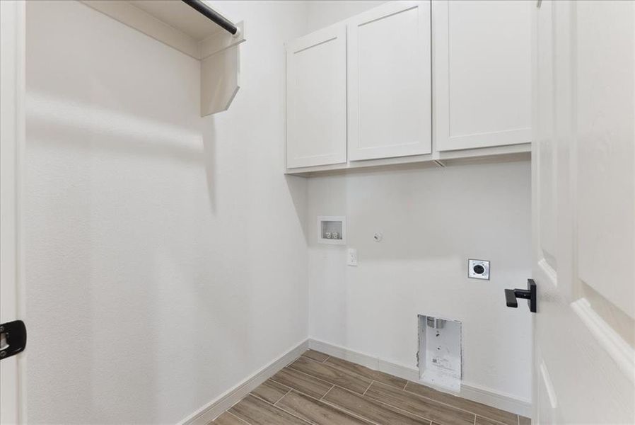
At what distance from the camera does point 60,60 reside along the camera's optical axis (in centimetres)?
96

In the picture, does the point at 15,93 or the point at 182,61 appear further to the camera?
the point at 182,61

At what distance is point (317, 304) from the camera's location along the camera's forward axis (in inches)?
87.7

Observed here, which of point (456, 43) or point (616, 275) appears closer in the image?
point (616, 275)

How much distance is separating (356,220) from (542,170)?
140 cm

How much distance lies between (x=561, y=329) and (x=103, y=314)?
4.68ft

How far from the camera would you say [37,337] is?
91 centimetres

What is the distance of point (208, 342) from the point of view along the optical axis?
4.88 feet

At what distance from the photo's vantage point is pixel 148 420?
1.22 m

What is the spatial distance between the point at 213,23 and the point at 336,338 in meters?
2.13

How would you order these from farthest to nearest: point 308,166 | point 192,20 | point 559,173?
point 308,166, point 192,20, point 559,173

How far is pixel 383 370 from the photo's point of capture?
1.92 meters

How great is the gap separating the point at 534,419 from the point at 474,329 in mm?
826

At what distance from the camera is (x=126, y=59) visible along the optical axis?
1.14 m

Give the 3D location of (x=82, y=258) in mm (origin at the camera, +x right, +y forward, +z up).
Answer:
(-880, 1021, -173)

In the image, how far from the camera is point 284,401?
1.62 m

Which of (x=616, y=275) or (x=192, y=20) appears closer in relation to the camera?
(x=616, y=275)

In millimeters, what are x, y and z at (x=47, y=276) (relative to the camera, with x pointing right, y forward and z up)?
(-930, 938, -220)

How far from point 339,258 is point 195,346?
1122 millimetres

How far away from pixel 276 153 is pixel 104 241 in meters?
1.17

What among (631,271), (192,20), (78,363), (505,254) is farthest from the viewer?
(505,254)

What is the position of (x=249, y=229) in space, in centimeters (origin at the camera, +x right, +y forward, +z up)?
(-43, 174, -11)

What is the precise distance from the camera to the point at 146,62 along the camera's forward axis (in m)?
1.21
